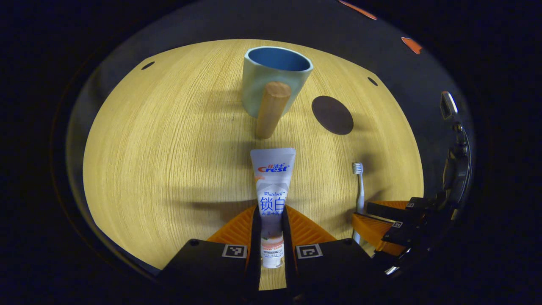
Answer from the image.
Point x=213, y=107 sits 18.8 cm from the camera.
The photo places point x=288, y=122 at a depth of 20.0 cm.
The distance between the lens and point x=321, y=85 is 25.4 cm.
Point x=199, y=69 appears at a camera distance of 22.3 cm.
